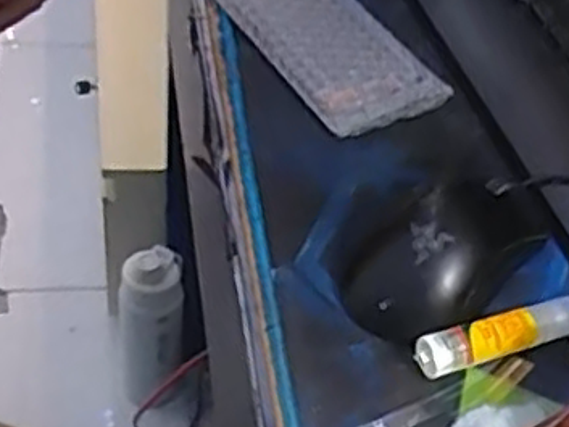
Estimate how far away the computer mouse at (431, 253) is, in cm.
47.7
